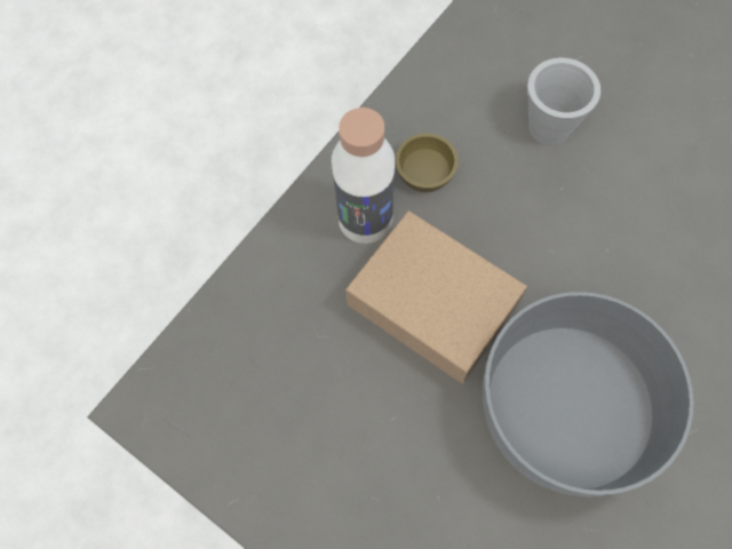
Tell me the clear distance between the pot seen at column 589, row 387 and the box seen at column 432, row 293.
About 0.2 in
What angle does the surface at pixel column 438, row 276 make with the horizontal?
About 0°
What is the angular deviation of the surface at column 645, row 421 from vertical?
About 88°
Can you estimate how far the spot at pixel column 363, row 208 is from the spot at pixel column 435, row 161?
About 4.4 in
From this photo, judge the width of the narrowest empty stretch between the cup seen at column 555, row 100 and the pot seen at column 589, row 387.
About 5.7 in
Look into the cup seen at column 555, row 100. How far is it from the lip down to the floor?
About 2.2 in
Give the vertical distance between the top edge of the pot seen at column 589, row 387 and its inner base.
About 2.1 in
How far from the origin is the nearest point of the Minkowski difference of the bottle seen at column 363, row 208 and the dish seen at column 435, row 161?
About 0.8 in
